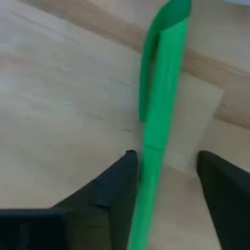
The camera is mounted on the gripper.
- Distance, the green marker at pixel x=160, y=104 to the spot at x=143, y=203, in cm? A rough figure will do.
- 4cm
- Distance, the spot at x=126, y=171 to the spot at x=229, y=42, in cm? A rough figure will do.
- 6cm
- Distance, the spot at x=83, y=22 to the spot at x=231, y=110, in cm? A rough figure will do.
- 7cm
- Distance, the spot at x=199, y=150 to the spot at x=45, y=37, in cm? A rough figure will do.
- 8cm
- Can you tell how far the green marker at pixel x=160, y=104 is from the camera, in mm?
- 84mm
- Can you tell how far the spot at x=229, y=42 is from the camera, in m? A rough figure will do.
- 0.08m
